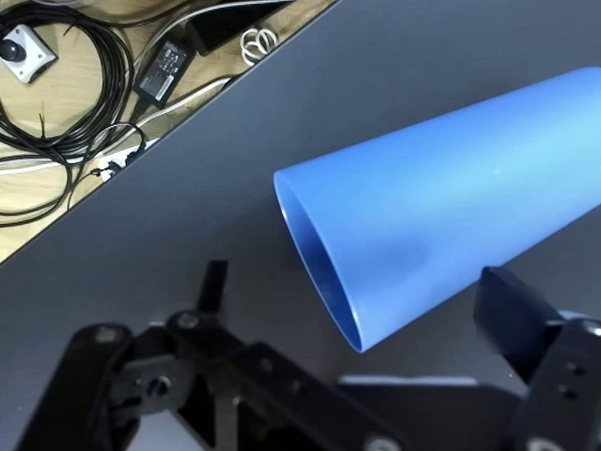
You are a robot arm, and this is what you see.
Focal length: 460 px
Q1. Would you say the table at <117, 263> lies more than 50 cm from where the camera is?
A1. Nope.

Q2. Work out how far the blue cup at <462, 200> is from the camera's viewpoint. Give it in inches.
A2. Roughly 7.3 in.

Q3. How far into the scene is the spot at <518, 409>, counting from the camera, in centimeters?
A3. Roughly 8.1 cm.

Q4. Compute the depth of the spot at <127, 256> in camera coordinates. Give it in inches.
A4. Roughly 9.6 in.

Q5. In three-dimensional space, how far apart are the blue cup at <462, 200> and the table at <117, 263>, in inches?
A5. Roughly 6.9 in.

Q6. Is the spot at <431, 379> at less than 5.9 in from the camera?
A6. Nope.

